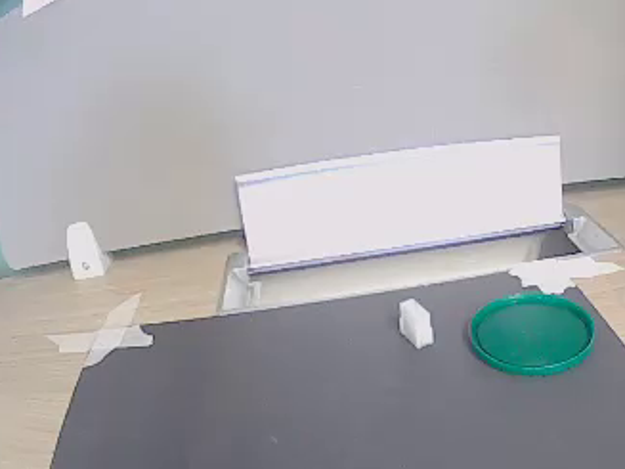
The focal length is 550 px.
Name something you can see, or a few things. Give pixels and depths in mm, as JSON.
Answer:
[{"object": "white terminal", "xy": [415, 324], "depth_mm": 347}, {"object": "dark mat", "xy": [346, 441], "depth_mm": 281}, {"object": "green lid", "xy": [532, 334], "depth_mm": 333}, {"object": "open socket box", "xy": [404, 201], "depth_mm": 502}]

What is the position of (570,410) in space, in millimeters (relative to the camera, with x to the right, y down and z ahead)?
(141, 100, 262)

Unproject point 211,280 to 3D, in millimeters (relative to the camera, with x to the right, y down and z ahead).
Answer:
(-92, 41, 480)

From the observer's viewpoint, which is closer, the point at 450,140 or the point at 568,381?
the point at 568,381

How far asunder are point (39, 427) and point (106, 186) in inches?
10.86

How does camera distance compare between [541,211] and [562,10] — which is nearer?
[562,10]

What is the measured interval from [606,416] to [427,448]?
0.105 meters

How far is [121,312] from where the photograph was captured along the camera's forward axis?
45.1cm

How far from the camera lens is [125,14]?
0.434 meters

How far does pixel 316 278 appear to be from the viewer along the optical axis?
1.727 ft

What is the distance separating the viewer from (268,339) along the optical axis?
0.382m

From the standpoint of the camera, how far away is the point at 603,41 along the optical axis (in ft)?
1.455

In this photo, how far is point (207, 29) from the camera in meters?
0.446

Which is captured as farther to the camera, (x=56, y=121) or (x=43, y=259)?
(x=43, y=259)

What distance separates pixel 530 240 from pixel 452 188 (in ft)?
0.328

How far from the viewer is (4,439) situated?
29.3cm

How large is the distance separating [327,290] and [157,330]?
0.187 meters

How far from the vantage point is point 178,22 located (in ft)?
1.448
